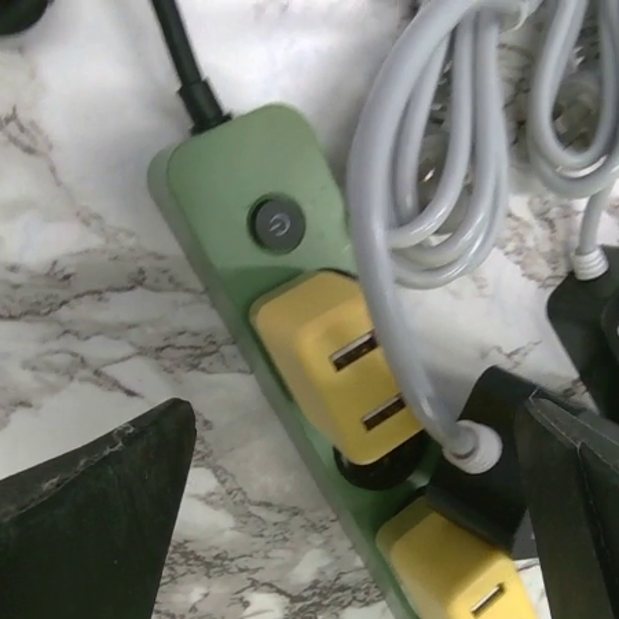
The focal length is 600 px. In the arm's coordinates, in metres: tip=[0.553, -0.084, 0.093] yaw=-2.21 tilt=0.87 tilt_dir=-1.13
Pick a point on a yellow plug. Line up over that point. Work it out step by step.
Yellow plug: pixel (340, 366)
Spot straight below the gripper: (357, 412)
Gap right in the image ~ -0.007 m
Gap up in the image ~ 0.013 m
Image right, in the arm's axes = (cos(yaw), sin(yaw)) = (cos(-2.21), sin(-2.21)) = (-0.597, -0.803)
Image up, in the arm's axes = (-sin(yaw), cos(yaw)) = (0.803, -0.597)
Move = gap right * image right + gap up * image up = -0.007 * (-0.597, -0.803) + 0.013 * (0.803, -0.597) = (0.015, -0.002) m
Target = tip + move = (0.553, -0.084) + (0.015, -0.002) = (0.568, -0.086) m
Distance to move = sqrt(0.015**2 + (-0.002)**2) = 0.015 m
Lined up before moving (within 0.02 m)? 0.015 < 0.02, so yes
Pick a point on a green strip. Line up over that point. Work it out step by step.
Green strip: pixel (227, 168)
Spot straight below the gripper: (357, 412)
Gap right in the image ~ -0.019 m
Gap up in the image ~ 0.063 m
Image right, in the arm's axes = (cos(yaw), sin(yaw)) = (cos(-2.21), sin(-2.21)) = (-0.597, -0.803)
Image up, in the arm's axes = (-sin(yaw), cos(yaw)) = (0.803, -0.597)
Move = gap right * image right + gap up * image up = -0.019 * (-0.597, -0.803) + 0.063 * (0.803, -0.597) = (0.062, -0.022) m
Target = tip + move = (0.553, -0.084) + (0.062, -0.022) = (0.615, -0.106) m
Distance to move = sqrt(0.062**2 + (-0.022)**2) = 0.066 m
Lined up before moving (within 0.02 m)? 0.066 >= 0.02, so no
